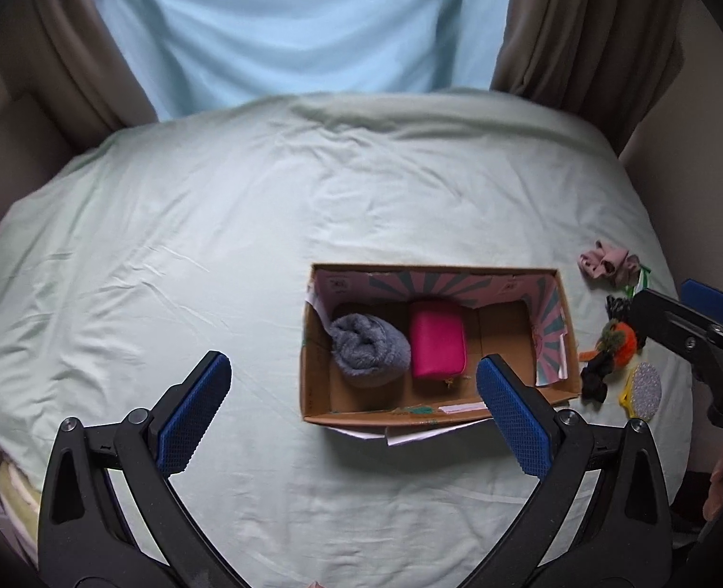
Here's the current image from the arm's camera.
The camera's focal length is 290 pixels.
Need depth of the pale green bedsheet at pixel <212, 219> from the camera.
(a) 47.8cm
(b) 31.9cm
(a)
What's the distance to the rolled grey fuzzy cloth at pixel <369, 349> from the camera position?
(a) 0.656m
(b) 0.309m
(b)
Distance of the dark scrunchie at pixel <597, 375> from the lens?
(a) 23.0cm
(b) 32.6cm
(b)
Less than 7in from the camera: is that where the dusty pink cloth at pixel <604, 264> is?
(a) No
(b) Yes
(a)
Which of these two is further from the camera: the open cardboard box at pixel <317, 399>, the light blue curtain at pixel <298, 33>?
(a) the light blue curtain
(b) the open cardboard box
(a)
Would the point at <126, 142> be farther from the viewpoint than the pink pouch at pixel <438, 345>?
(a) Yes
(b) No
(a)
